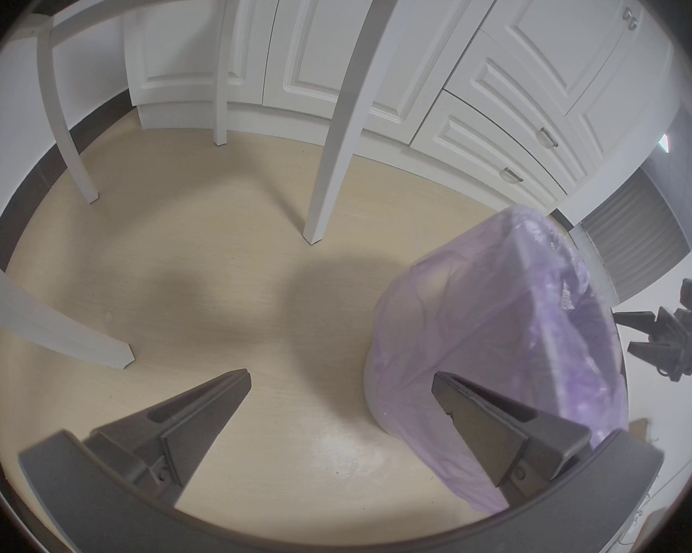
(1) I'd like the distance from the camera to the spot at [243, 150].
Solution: about 40.6 centimetres
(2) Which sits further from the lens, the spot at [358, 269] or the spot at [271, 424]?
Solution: the spot at [358, 269]
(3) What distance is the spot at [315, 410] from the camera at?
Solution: about 22.0 centimetres
